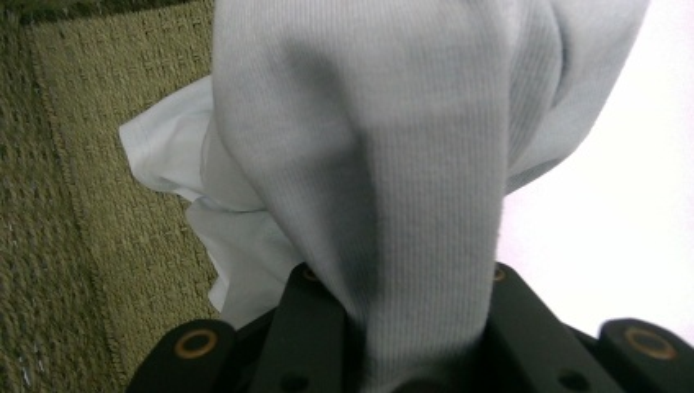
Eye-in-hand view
Q: please estimate depth for point (x=598, y=169)
Use millimetres. Use a full sentence.
A: Measured from the camera, point (x=598, y=169) is 310 mm away.
Q: Find the depth of the knit at (x=377, y=189). Use millimetres. Use a full sentence.
A: The knit at (x=377, y=189) lies at roughly 60 mm from the camera.
Q: Which one is more distant from the lens: point (x=470, y=249) or point (x=593, y=266)? Use a full sentence.
A: Between point (x=470, y=249) and point (x=593, y=266), the greater distance from the camera belongs to point (x=593, y=266).
